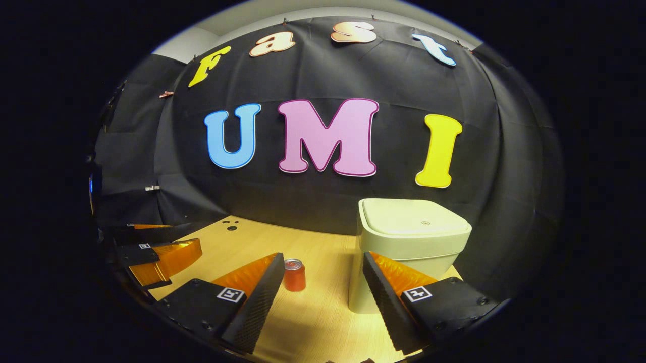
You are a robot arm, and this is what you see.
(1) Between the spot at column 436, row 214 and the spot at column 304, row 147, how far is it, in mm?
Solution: Best guess: 474 mm.
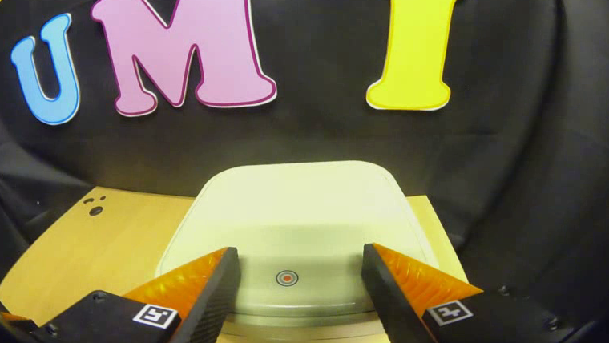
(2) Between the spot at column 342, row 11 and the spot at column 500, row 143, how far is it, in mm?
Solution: Best guess: 472 mm.
